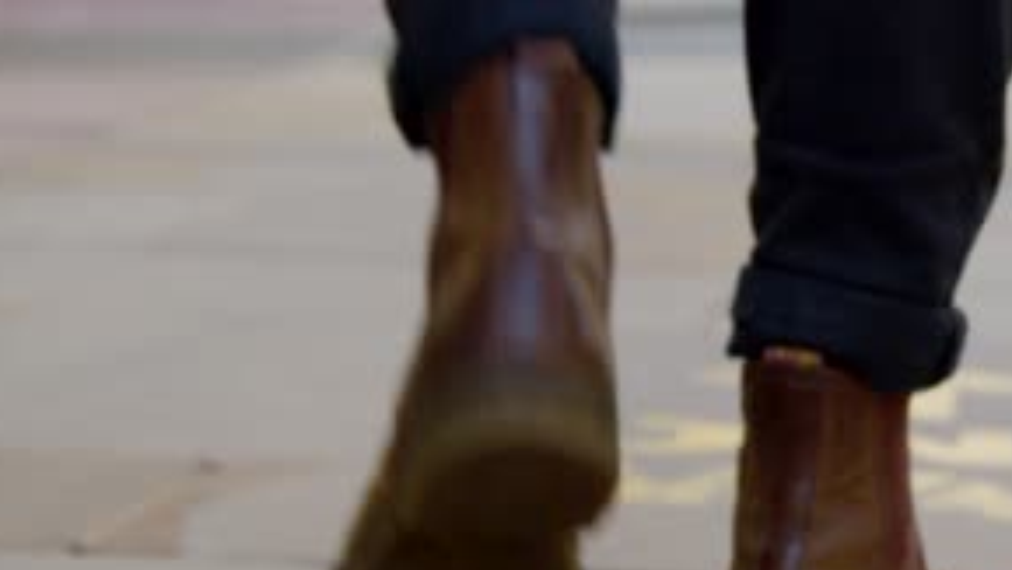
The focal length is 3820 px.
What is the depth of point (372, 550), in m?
1.760
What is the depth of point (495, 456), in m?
1.595
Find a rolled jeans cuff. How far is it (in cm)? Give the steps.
Position in the image: (849, 330)
Opposite edges: (733, 302), (961, 354)
Span in the image = sqrt((961 - 733)**2 + (354 - 302)**2) = 234 px
Physical span ~ 10.2 cm
Distance from the camera = focal length * physical span / span in the image = 3820 * 10.2 / 234 = 166.5 cm
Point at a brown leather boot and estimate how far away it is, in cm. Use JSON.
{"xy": [498, 379], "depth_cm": 159.7}
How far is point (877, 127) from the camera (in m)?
1.629
